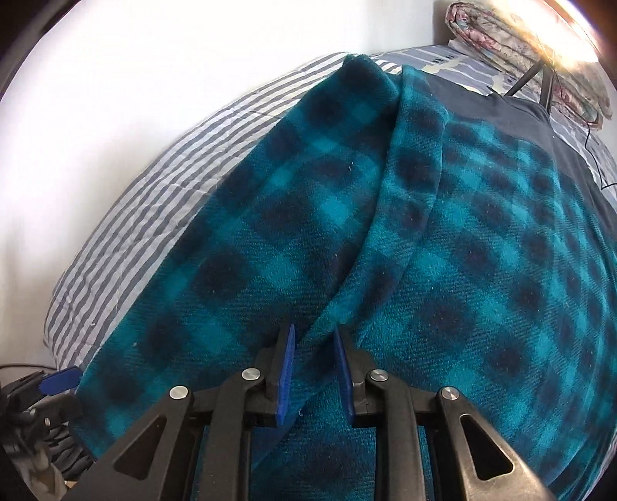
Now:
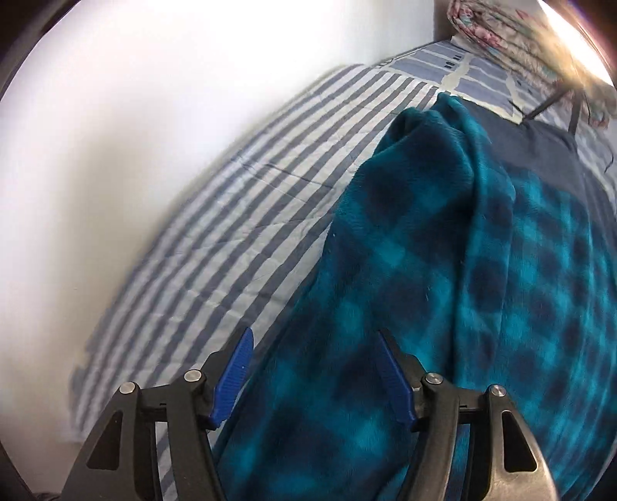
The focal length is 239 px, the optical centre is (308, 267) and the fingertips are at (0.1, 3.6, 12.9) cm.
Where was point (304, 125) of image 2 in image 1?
[286, 89]
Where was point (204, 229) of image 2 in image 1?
[195, 148]
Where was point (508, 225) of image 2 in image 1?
[437, 131]
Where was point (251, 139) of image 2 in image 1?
[243, 97]
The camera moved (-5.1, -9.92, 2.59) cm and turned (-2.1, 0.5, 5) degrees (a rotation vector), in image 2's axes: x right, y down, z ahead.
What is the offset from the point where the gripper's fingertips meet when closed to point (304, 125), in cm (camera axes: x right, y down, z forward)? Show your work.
Match in image 1: (286, 89)
Lens distortion: too large to triangulate
Estimated depth ≈ 22.7 cm
Right of the camera ≈ -0.5 cm
Down from the camera ≈ -15.6 cm
From the fingertips = (right, down, depth) − fingertips = (-0.5, -15.6, 22.7) − (0.1, 3.6, 12.9) = (-0.6, -19.2, 9.8) cm
If I closed now, would that point be between the fingertips? no
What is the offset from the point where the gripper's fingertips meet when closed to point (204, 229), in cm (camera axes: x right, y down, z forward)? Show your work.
Match in image 1: (195, 148)
Lens distortion: too large to triangulate
Estimated depth ≈ 19.4 cm
Right of the camera ≈ -9.1 cm
Down from the camera ≈ -3.4 cm
From the fingertips = (right, down, depth) − fingertips = (-9.1, -3.4, 19.4) − (0.1, 3.6, 12.9) = (-9.2, -7.0, 6.5) cm
If I closed now, would that point be between the fingertips? no
